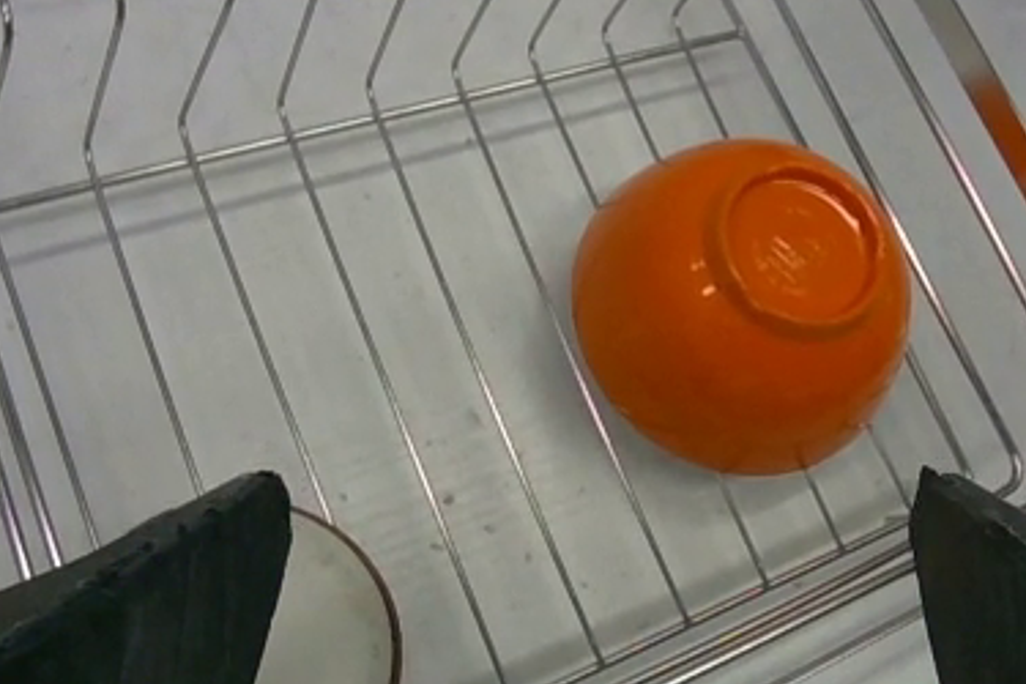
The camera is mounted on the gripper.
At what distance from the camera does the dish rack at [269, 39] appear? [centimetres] 38.1 centimetres
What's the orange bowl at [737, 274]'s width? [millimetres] 106 millimetres
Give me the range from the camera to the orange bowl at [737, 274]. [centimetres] 30.9 centimetres
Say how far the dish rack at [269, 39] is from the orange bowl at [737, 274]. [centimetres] 20.0 centimetres
